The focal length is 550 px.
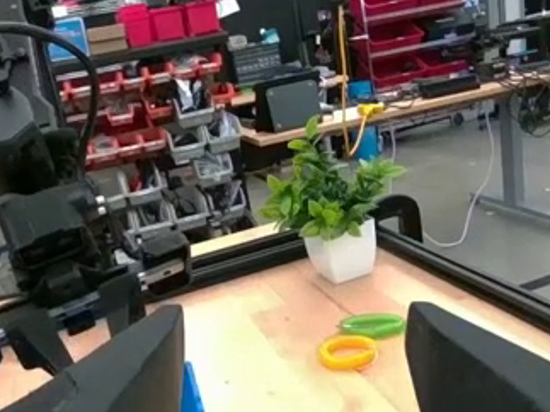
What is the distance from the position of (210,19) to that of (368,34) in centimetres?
320.2

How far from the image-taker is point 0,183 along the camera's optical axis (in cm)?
34.1

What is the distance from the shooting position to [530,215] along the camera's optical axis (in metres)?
2.981

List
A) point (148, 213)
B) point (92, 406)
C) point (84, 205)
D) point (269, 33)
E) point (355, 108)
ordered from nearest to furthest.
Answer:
point (92, 406), point (84, 205), point (148, 213), point (355, 108), point (269, 33)

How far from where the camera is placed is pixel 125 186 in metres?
2.186

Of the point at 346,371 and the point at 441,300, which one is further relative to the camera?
the point at 441,300

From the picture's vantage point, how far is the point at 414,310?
102 mm

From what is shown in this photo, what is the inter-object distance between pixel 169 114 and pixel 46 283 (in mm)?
1986

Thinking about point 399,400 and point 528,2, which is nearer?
point 399,400

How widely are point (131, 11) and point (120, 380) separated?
229.0 centimetres

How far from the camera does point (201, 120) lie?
2.257 meters

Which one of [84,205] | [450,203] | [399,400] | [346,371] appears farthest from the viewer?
[450,203]

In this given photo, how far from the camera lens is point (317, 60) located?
16.542 ft

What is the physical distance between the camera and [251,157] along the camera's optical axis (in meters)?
2.482

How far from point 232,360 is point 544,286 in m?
2.118

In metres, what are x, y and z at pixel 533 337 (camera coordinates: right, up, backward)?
(0.215, -0.110, -0.465)

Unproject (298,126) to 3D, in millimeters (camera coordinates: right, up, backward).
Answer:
(99, 347, -2446)

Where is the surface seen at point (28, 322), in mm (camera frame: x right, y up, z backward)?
(-158, -75, -337)

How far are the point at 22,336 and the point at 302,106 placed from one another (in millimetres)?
2201

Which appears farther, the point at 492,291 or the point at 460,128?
the point at 460,128

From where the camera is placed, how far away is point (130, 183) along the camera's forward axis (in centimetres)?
221.4

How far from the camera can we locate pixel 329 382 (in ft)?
1.501

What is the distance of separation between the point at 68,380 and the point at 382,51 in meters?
5.377
